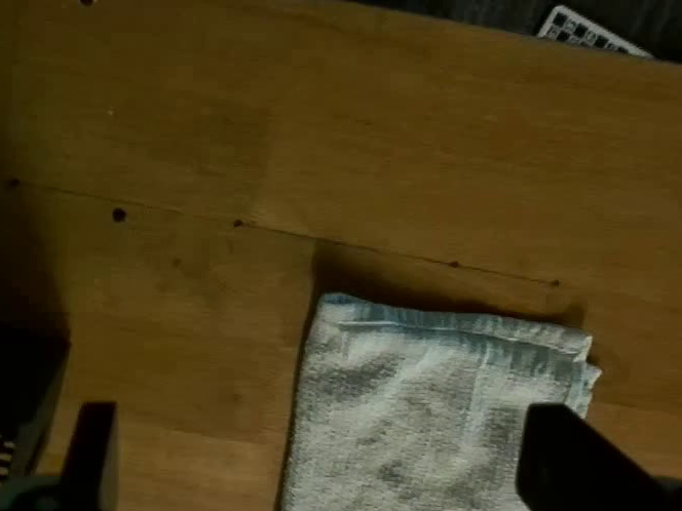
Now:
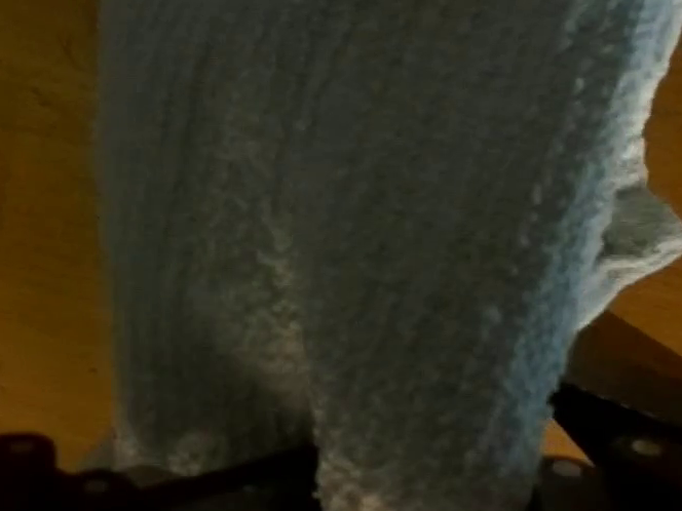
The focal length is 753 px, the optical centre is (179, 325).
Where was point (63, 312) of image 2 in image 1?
out of view
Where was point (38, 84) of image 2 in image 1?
out of view
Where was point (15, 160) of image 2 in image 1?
out of view
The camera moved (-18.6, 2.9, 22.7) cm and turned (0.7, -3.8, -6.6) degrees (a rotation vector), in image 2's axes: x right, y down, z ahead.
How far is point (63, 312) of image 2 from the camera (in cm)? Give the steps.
In image 1: out of view, so can't triangulate
Depth by eye ≈ 32.2 cm
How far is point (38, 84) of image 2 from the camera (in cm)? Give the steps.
In image 1: out of view, so can't triangulate
Depth by eye ≈ 29.5 cm
